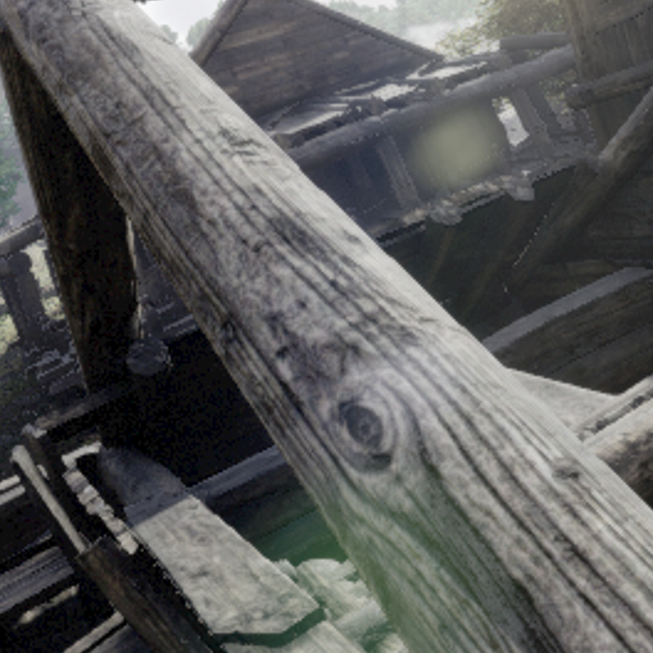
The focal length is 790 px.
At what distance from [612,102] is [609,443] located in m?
7.26

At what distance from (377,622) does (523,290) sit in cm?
620

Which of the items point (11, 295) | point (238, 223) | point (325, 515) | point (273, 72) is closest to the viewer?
point (325, 515)

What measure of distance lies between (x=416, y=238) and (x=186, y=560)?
335cm

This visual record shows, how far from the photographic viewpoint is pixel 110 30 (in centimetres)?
254

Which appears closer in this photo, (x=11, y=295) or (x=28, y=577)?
(x=28, y=577)

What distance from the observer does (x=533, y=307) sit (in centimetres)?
883

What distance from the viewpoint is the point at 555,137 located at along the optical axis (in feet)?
69.3

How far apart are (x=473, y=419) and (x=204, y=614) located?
279cm

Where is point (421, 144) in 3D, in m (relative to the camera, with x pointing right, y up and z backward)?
(2.46, 4.66, -19.45)

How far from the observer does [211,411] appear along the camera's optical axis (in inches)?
310

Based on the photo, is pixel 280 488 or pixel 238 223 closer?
pixel 238 223

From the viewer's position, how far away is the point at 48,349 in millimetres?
19317

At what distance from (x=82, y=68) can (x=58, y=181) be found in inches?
69.6

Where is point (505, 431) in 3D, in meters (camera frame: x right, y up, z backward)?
(0.29, -0.16, -1.25)

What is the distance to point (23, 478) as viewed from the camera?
3590 mm

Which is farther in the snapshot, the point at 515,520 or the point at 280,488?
the point at 280,488

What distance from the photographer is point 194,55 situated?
17.2m

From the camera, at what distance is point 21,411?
21724 millimetres

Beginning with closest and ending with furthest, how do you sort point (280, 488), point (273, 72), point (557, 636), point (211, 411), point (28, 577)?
point (557, 636)
point (28, 577)
point (280, 488)
point (211, 411)
point (273, 72)

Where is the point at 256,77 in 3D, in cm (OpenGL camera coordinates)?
(-152, 573, -1789)

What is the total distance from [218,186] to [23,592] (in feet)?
9.19

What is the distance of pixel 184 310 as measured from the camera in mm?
16525
